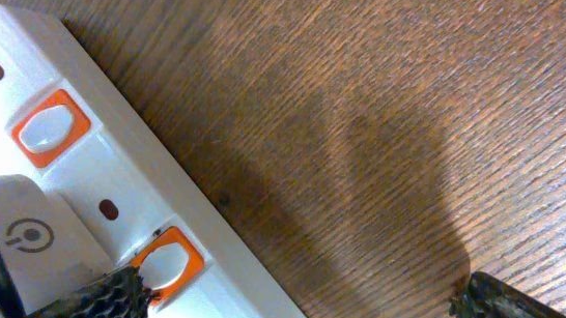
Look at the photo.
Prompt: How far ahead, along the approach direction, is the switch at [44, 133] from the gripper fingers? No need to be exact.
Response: 22 mm

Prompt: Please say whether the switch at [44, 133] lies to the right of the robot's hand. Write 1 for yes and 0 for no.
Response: 0

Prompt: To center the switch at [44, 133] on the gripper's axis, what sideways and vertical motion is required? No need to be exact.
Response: 78 mm to the left; 38 mm up

